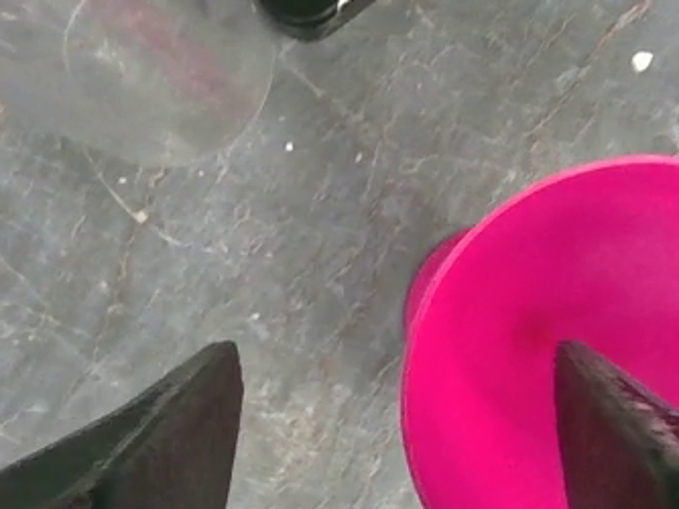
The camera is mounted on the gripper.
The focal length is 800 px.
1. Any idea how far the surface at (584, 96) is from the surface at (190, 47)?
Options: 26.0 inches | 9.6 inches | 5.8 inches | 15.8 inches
5.8 inches
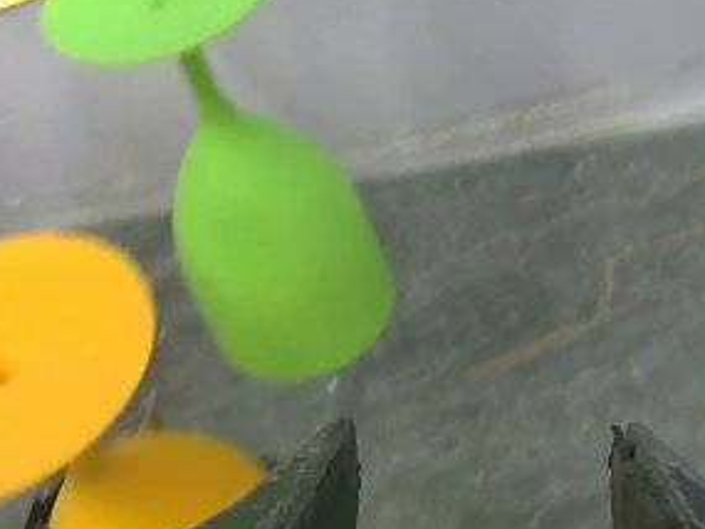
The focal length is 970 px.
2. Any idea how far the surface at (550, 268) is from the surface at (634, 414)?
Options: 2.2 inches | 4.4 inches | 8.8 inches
4.4 inches
